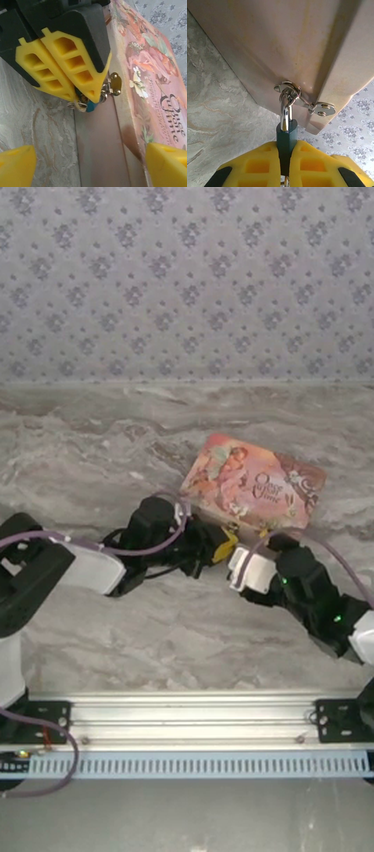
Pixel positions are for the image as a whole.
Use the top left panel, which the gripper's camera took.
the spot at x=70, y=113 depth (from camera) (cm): 19.1
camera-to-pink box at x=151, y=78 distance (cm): 18.1
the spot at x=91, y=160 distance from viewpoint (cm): 16.1
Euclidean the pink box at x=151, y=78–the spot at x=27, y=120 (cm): 14.6
